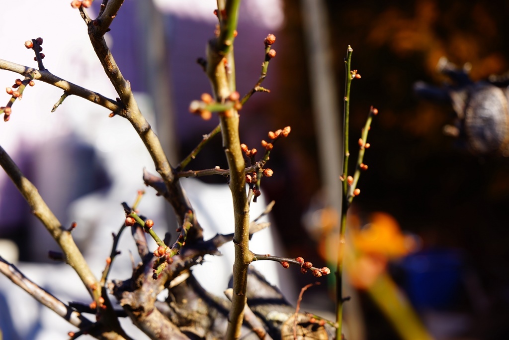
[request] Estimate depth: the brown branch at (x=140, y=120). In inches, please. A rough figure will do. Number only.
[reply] 26
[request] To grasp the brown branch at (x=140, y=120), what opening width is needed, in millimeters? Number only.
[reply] 12
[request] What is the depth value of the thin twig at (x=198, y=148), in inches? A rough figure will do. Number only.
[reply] 28
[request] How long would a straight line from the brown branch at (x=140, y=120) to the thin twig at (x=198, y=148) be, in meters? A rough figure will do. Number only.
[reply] 0.06
